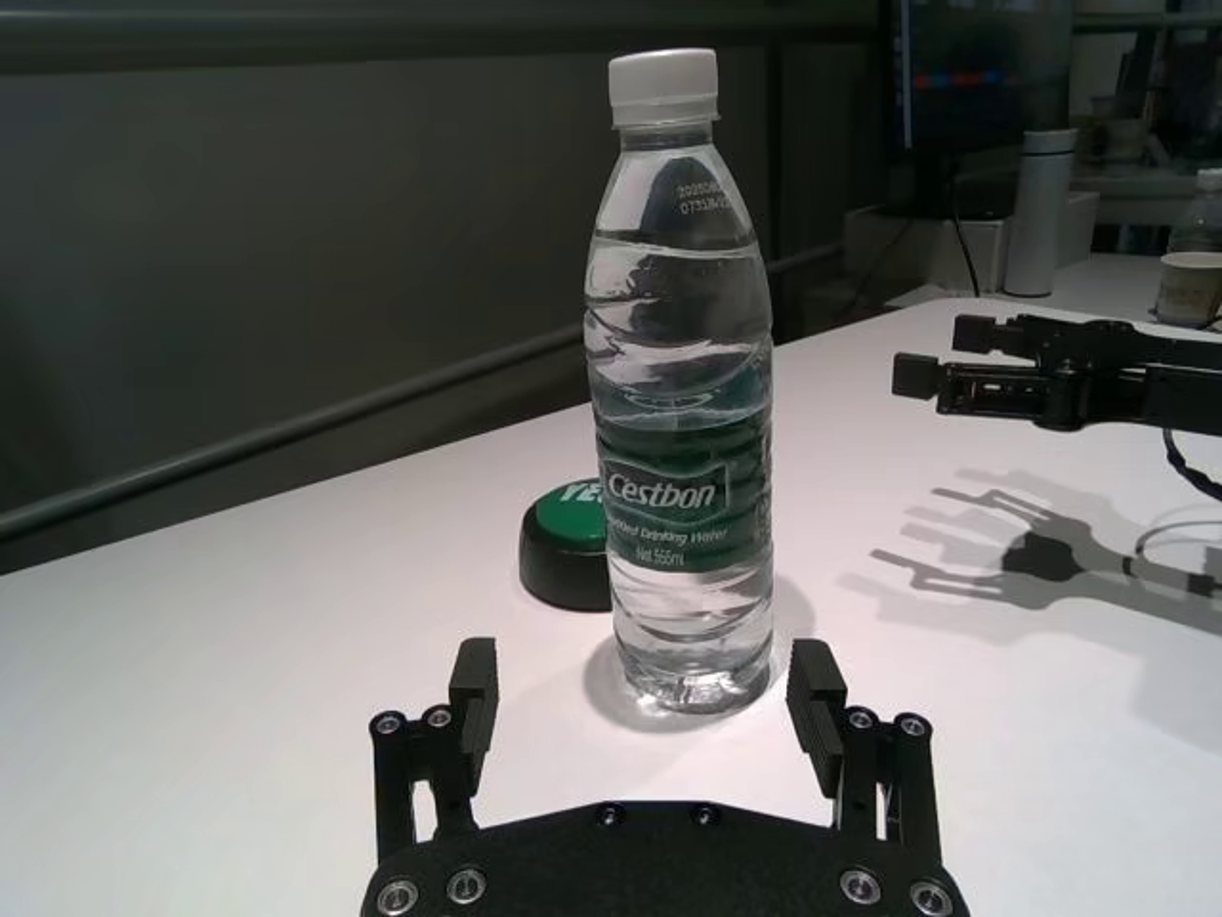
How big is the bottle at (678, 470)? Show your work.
Physical size ≈ 22.9 cm
Opposite edges: (675, 50), (680, 709)
Size in pixels = √((680 - 675)² + (709 - 50)²) = 659 px
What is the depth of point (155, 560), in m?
0.441
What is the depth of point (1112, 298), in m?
1.022
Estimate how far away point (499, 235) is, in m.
1.012
